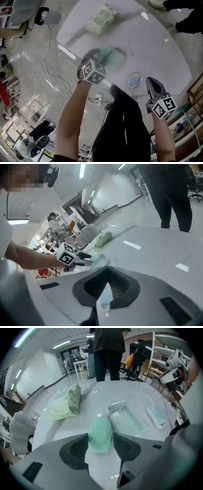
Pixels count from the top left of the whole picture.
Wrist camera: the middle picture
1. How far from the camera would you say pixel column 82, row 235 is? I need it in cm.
Roughly 149.9cm
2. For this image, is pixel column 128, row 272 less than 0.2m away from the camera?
Yes
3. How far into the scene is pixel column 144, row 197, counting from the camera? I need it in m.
Roughly 2.132m
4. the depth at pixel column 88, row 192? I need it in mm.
Roughly 3545mm
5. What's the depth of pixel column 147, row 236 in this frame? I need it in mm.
Roughly 224mm
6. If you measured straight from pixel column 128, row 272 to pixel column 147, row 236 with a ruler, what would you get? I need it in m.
Roughly 0.254m
